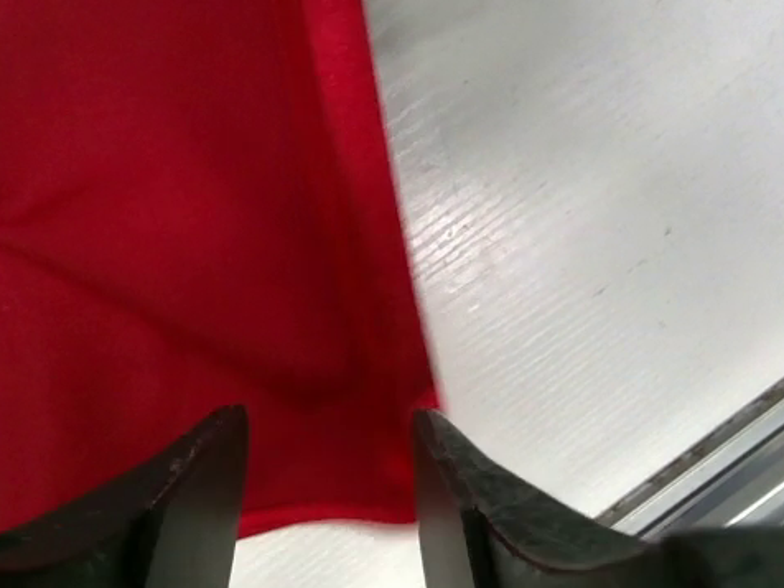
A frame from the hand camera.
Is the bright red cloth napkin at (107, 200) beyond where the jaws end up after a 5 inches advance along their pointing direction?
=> Nope
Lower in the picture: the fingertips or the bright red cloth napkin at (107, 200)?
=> The fingertips
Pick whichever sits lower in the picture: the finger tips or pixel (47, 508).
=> Pixel (47, 508)
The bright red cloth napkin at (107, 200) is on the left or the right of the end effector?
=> left
